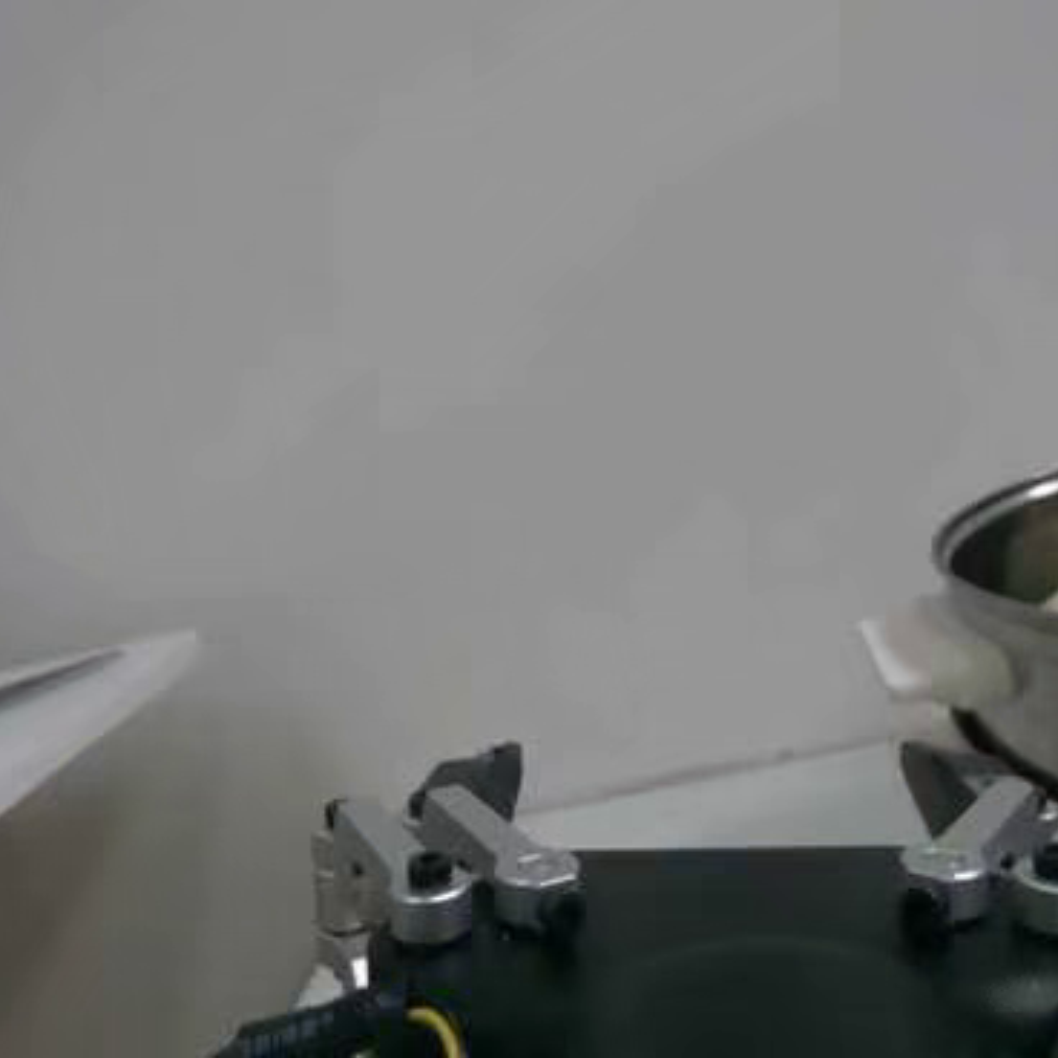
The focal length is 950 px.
For my lab report, what is the width of the handle?
(A) 4.2 centimeters (B) 2.3 centimeters
A
At what distance from the camera does the handle appear?
(A) 35.4 centimeters (B) 138.4 centimeters (C) 273.7 centimeters (D) 70.0 centimeters
A
